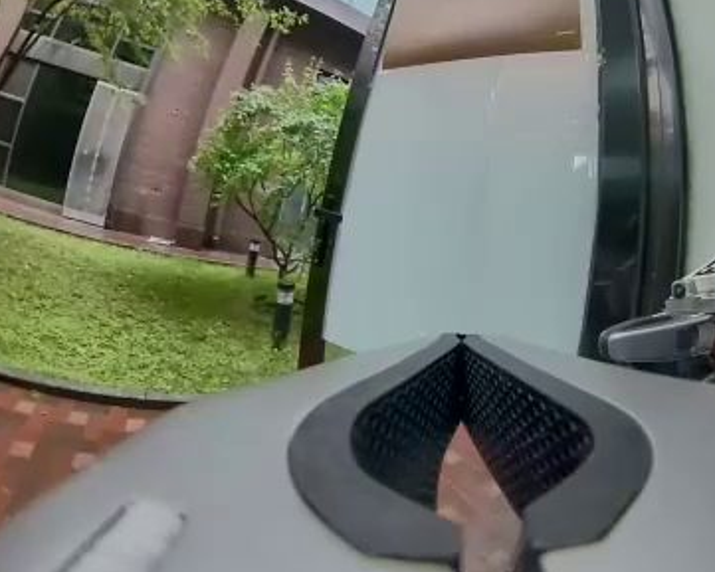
**Question:** Tell me the distance from the camera to the point at (628, 220). Report lengths in centimeters.
**Answer:** 40.3 cm

**Question:** The point at (642, 224) is how far from the camera in centimeters?
**Answer:** 39.1 cm

**Question:** If you measured straight from the point at (236, 117) to the point at (385, 22) with a ruler, what would you get in centimeters?
**Answer:** 270.2 cm

**Question:** Which of the two, the point at (525, 139) or the point at (236, 117), is further from the camera?
**Answer:** The point at (236, 117)

**Question:** Please identify which of the point at (385, 22) and the point at (506, 129) is nearest the camera.
**Answer:** The point at (506, 129)

